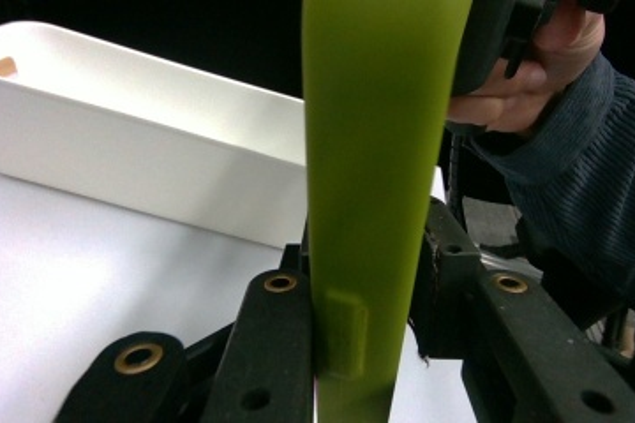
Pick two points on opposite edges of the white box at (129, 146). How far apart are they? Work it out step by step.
True size ≈ 12.6 cm
Edges: (114, 203), (154, 57)
Apparent size = √((154 − 114)² + (203 − 57)²) = 151 px
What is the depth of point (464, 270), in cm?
7.9
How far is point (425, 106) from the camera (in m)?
0.048
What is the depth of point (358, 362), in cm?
7.5
